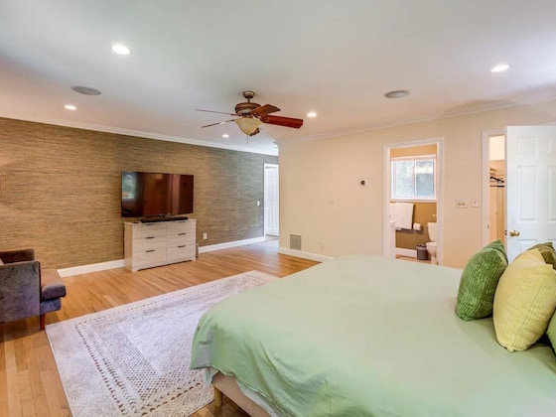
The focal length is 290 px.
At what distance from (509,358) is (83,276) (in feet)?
16.1

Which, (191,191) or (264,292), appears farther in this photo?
(191,191)

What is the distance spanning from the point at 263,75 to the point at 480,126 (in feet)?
8.90

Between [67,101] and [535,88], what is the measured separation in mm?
4842

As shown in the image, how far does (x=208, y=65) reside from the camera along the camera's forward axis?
2.40 metres

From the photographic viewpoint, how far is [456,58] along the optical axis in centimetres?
233

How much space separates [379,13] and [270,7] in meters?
0.66

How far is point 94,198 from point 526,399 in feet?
16.9

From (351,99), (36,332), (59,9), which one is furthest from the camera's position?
(351,99)

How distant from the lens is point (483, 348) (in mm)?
1189

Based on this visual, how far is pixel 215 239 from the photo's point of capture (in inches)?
246

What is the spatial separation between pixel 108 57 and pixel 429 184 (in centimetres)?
564

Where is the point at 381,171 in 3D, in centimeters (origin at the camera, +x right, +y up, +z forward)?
(159, 57, 450)

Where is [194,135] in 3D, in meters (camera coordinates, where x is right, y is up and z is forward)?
(-1.55, 1.34, 5.25)

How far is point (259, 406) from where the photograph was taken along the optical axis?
148 centimetres

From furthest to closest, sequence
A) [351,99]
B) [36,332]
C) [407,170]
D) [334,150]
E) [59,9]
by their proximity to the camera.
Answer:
[407,170]
[334,150]
[351,99]
[36,332]
[59,9]

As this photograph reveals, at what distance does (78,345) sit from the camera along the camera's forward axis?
235 centimetres

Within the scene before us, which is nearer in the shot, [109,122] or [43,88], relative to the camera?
[43,88]

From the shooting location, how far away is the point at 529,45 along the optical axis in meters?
2.13

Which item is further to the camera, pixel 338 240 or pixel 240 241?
pixel 240 241

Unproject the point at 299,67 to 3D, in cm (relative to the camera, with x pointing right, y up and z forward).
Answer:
(18, 120, 245)

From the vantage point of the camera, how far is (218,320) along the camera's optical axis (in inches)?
62.7

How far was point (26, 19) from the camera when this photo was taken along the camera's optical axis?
175 centimetres
